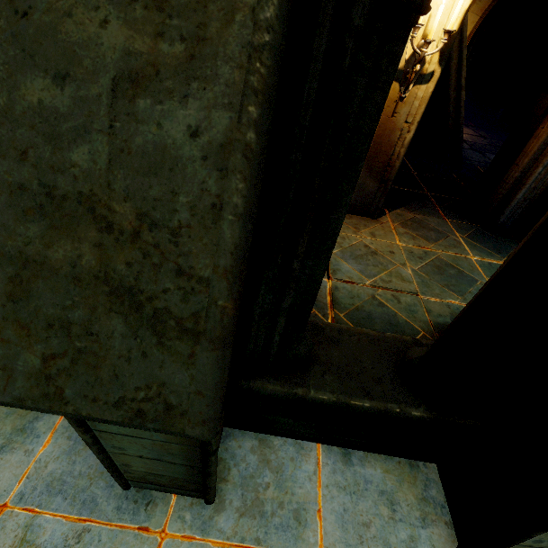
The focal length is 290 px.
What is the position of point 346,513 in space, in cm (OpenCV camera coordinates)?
(57, 187, 223)

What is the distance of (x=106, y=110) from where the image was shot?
0.63 m

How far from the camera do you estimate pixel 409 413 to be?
200 cm

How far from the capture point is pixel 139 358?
2.16 ft

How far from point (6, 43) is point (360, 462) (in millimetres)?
3160

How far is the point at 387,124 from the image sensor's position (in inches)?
152

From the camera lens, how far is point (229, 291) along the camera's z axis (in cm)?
66

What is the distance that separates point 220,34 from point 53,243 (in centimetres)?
58

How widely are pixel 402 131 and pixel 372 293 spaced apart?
2280mm

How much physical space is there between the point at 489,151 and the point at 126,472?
12.3 meters

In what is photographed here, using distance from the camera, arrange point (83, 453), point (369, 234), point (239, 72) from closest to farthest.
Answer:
point (239, 72), point (83, 453), point (369, 234)

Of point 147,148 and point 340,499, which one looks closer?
point 147,148

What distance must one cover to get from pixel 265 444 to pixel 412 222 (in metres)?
4.05

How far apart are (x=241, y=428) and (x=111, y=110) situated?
261 cm

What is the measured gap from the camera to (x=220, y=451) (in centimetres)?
242

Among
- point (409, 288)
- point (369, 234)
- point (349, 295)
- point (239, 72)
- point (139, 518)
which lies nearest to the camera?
point (239, 72)

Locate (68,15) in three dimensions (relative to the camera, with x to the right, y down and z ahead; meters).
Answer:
(-0.44, -0.55, 0.61)

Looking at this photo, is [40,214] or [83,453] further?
[83,453]

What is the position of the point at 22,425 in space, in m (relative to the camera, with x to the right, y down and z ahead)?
(-2.08, 1.25, 2.34)

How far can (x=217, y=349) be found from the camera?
0.67m

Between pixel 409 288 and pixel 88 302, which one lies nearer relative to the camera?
pixel 88 302

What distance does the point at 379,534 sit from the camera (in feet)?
7.09

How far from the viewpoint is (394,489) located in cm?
240
